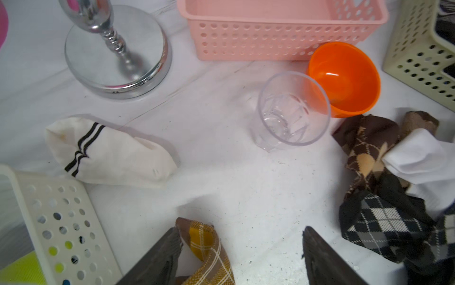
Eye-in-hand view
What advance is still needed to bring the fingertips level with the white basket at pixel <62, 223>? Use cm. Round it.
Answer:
5 centimeters.
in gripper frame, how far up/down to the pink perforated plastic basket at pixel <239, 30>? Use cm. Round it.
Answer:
Move 12 centimeters up.
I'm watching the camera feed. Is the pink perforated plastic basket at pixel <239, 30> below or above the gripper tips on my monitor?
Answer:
The pink perforated plastic basket at pixel <239, 30> appears above the gripper tips in the picture.
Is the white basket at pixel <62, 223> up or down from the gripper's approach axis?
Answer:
Move the gripper down.
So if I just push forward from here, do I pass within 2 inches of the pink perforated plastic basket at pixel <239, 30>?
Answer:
No.
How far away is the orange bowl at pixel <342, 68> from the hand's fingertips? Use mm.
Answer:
291 millimeters from the fingertips.
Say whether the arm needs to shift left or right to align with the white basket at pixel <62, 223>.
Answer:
Left!
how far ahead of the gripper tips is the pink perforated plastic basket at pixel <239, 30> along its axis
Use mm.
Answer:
I'd say 198 millimeters.
